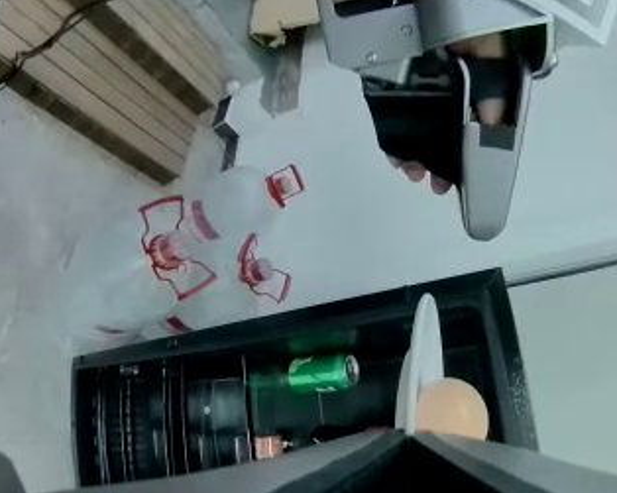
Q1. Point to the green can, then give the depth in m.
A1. column 323, row 366, 0.486 metres

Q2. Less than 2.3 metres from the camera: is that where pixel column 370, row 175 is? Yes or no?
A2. Yes

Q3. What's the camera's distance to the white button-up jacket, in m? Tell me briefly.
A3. This image doesn't seem to have a white button-up jacket in it.

